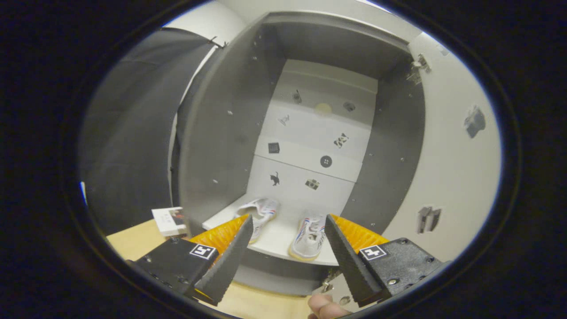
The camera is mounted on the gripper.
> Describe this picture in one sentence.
A gripper with two orange-yellow fingers reaches toward a pair of light-coloured shoes at the bottom of a grey cabinet.
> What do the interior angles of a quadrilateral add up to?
The interior angles of a quadrilateral add up to 360 degrees.
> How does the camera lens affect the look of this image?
Fisheye distortion with dark edges
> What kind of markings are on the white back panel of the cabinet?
Small dark pictures or stickers
> Say which is more distant from the camera: the spot at [172, 159] or the shoe cabinet @ [231, 133]. Tell me briefly.
The spot at [172, 159].
